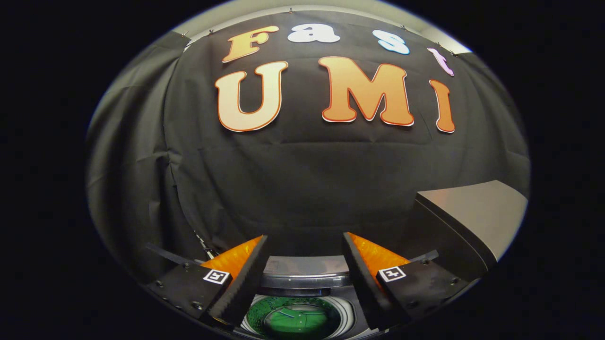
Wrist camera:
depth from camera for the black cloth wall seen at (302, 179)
23 inches
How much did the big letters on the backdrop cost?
I can't tell from the photo
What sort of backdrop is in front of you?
A dark cloth curtain
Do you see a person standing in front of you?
No
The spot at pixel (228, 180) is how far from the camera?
24 inches
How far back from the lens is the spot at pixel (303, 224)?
25 inches
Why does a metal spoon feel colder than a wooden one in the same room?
Metal conducts heat away from your hand faster than wood does.
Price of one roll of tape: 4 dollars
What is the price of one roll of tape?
4 dollars
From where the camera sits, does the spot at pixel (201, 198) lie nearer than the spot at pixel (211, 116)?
nope
